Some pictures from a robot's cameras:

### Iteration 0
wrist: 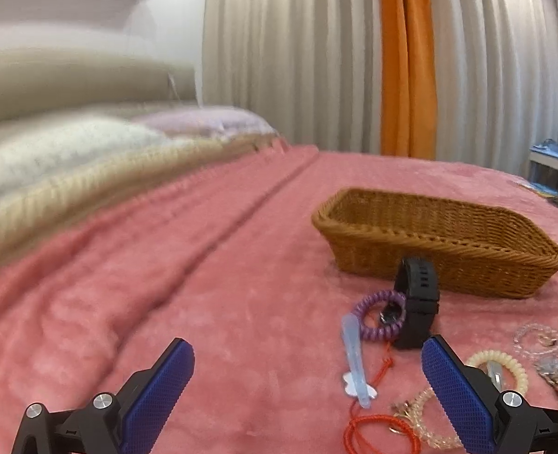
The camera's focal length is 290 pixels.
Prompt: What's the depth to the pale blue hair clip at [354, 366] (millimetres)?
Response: 176mm


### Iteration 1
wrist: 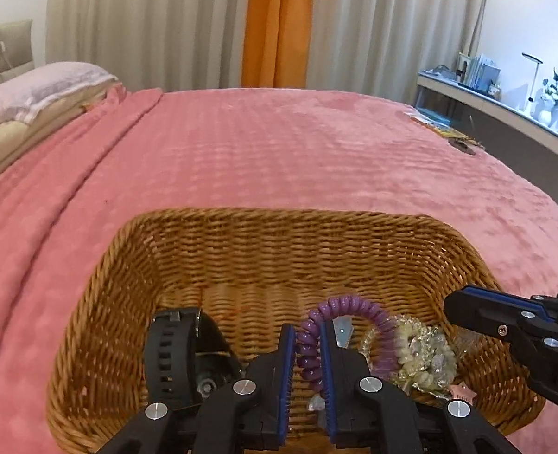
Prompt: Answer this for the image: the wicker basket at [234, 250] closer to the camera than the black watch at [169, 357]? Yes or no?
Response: no

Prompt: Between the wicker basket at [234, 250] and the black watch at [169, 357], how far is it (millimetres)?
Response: 128mm

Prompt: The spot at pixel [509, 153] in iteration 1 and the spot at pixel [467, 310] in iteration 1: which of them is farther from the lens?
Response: the spot at pixel [509, 153] in iteration 1

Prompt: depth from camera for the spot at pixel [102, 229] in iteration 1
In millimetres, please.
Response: 291mm

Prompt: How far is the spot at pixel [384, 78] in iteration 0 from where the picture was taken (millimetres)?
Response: 1747mm

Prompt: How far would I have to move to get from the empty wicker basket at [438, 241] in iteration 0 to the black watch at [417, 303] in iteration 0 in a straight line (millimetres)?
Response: 83mm

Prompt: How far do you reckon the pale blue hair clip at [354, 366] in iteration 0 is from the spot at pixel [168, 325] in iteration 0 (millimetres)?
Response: 158mm

